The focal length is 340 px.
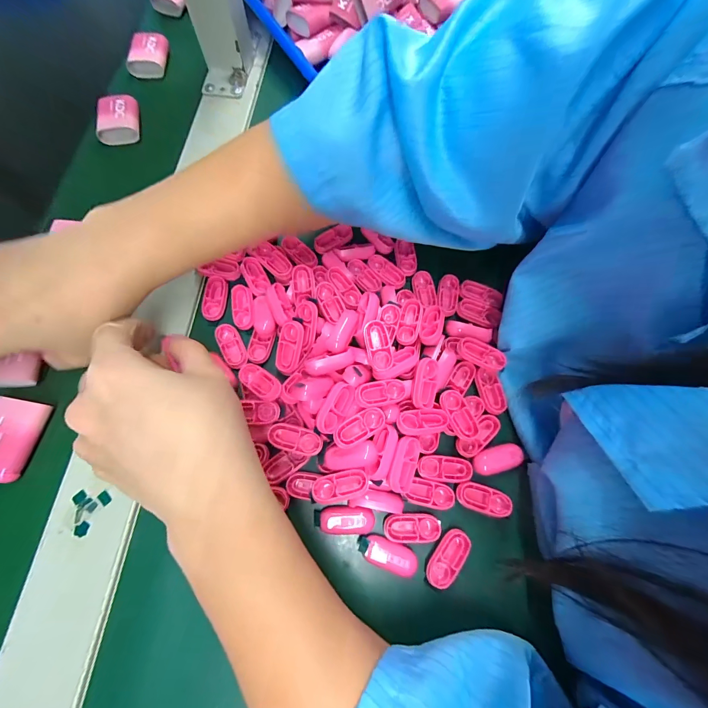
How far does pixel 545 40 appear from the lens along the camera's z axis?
14.4cm

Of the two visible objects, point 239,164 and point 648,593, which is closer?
point 648,593

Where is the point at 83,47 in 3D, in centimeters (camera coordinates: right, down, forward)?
(-72.8, -82.4, 90.9)

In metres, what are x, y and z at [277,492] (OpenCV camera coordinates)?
(-0.048, 0.086, 0.210)

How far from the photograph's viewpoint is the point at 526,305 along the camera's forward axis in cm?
22.3

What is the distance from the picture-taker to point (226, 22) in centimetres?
30.1

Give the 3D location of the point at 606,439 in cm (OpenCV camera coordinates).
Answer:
(12.1, 4.1, 16.2)

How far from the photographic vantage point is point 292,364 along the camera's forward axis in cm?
23.2

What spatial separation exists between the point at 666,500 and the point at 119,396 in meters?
0.237

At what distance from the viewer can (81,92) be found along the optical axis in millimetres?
992

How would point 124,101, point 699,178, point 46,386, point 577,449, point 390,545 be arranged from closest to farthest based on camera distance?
point 699,178, point 577,449, point 390,545, point 46,386, point 124,101

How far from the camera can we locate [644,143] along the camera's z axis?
14.2 centimetres

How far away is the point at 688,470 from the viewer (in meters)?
0.136

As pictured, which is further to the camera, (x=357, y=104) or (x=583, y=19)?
(x=357, y=104)

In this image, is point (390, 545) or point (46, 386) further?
point (46, 386)

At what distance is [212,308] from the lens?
248 millimetres

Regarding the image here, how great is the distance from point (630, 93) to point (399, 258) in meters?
0.155

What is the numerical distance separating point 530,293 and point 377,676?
0.216m

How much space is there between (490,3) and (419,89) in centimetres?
5.1

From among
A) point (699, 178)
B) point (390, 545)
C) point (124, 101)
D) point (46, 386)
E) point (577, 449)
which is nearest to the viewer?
point (699, 178)

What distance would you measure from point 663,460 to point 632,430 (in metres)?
0.016

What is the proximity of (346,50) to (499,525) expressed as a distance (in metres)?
0.295

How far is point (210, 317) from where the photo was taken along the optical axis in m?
0.246
